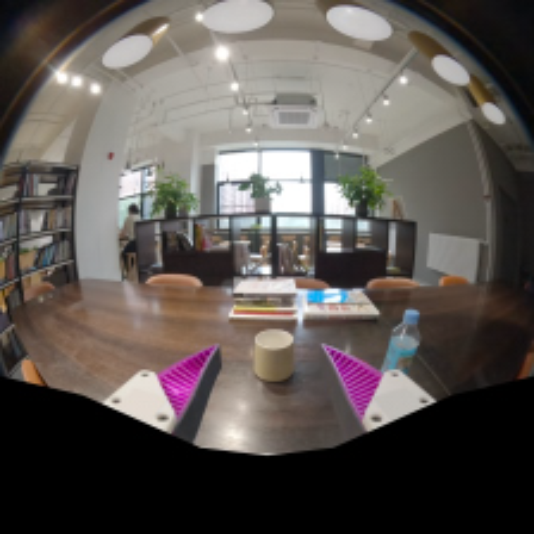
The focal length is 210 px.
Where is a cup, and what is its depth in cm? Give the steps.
Position in the image: (275, 356)
Edges: (253, 355), (292, 355)
Apparent size = 292 − 253 = 39 px
Actual size ≈ 7.8 cm
Distance from the camera = focal length × actual size / apparent size = 210 × 7.8 / 39 = 42.0 cm
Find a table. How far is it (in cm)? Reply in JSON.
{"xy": [120, 334], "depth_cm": 53.1}
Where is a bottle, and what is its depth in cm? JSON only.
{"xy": [404, 342], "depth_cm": 30.8}
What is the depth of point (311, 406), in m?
0.320
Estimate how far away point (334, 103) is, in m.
3.716
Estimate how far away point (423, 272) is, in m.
3.711
